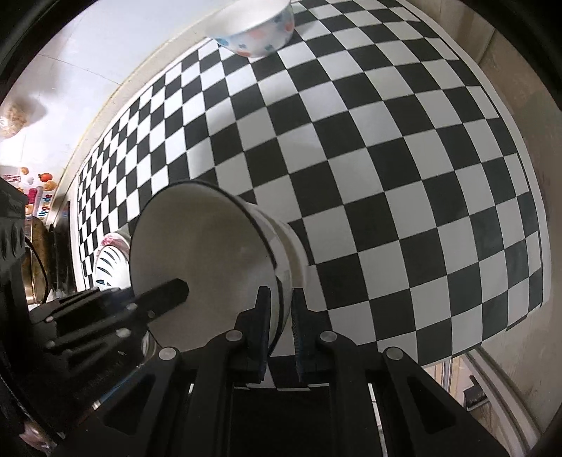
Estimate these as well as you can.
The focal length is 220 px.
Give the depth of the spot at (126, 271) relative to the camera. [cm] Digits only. 24.2
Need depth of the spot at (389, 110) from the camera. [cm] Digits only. 15.8
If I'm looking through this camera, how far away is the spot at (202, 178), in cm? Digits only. 22.1
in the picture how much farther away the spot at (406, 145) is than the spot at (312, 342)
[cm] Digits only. 7.8
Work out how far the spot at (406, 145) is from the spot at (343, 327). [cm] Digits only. 16.9
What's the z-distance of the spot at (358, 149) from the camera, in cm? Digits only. 17.0
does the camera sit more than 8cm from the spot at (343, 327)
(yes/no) yes
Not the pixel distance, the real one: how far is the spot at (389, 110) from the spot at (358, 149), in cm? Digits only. 5.4
